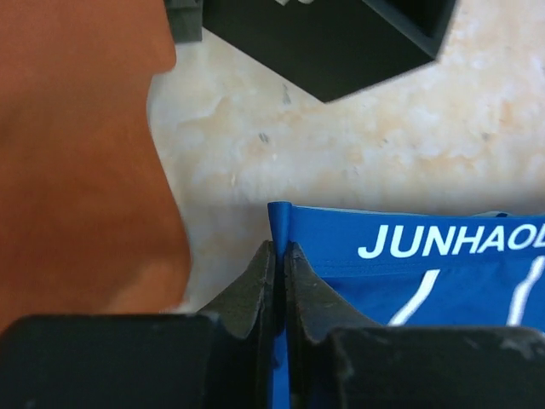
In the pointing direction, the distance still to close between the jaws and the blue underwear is four centimetres.
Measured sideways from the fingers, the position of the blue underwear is fourteen centimetres right.
